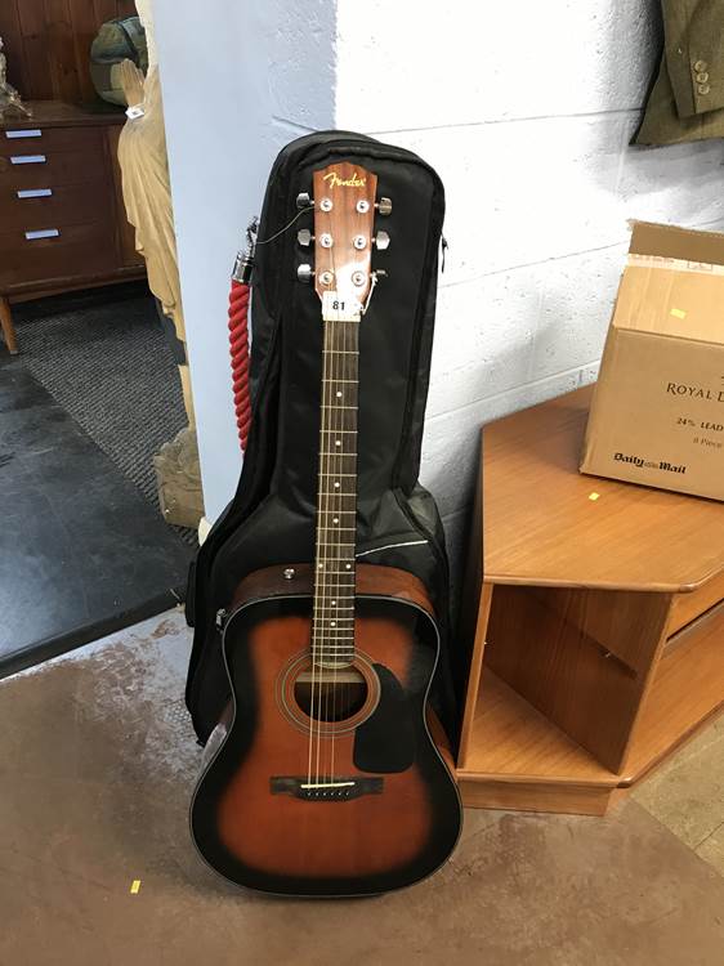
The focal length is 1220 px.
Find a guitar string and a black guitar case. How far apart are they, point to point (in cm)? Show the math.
Guitar string: pixel (336, 501), depth ≈ 168.7 cm
Black guitar case: pixel (294, 410), depth ≈ 171.9 cm
Gap across the image ≈ 14.2 cm
Depth gap = 171.9 − 168.7 = 3.2 cm
Distance = √(gap across the image² + depth gap²) = √(14.2² + 3.2²) = 14.6 cm
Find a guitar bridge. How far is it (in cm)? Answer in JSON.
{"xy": [326, 787], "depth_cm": 174.0}
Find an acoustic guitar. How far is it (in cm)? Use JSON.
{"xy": [330, 652], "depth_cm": 169.4}
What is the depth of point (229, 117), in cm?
181.9
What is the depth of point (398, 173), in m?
1.62
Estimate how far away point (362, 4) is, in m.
1.60
